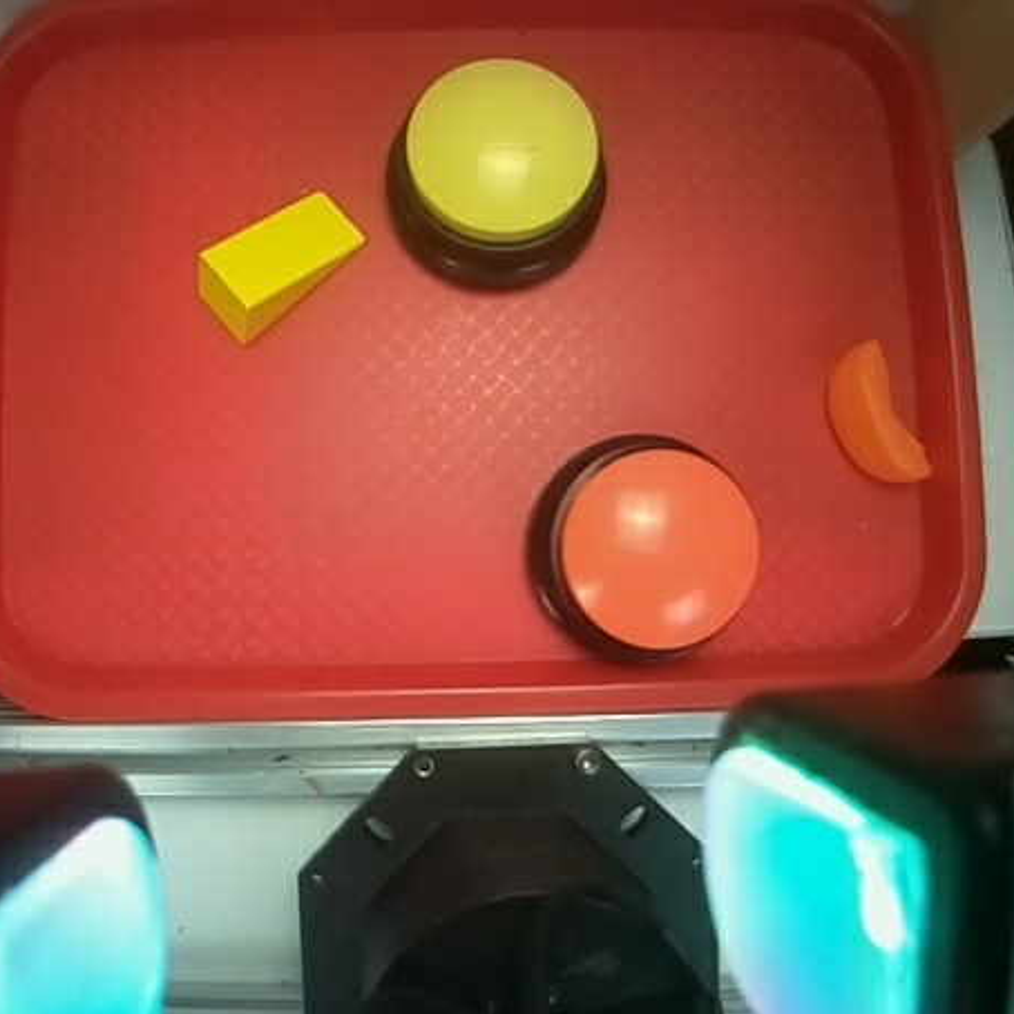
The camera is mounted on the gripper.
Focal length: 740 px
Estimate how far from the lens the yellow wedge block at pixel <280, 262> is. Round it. It's 27 cm away.
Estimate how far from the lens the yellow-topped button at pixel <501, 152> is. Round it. It's 26 cm away.
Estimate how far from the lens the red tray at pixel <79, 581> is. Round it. It's 28 cm away.
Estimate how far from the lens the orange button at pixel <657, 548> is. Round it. It's 25 cm away.
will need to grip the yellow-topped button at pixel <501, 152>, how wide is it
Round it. Looks like 7 cm.
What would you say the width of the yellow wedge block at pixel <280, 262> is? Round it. It's about 3 cm across.
